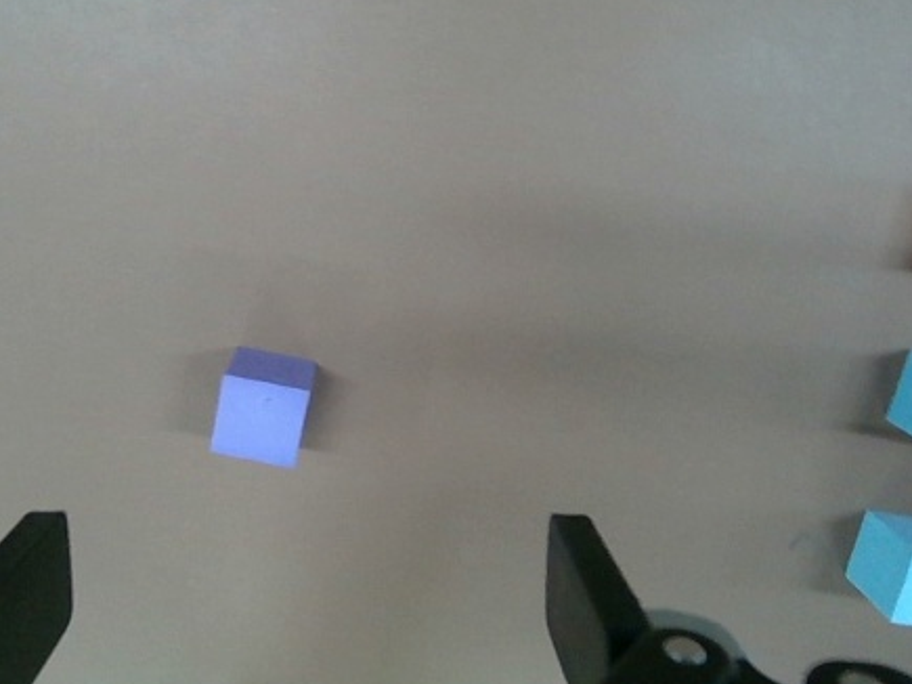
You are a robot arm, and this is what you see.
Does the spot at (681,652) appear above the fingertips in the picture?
no
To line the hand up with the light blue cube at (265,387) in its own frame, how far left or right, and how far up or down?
5.5 cm left, 6.3 cm down
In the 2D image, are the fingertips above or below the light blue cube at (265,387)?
below
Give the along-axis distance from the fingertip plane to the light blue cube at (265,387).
39.1 cm
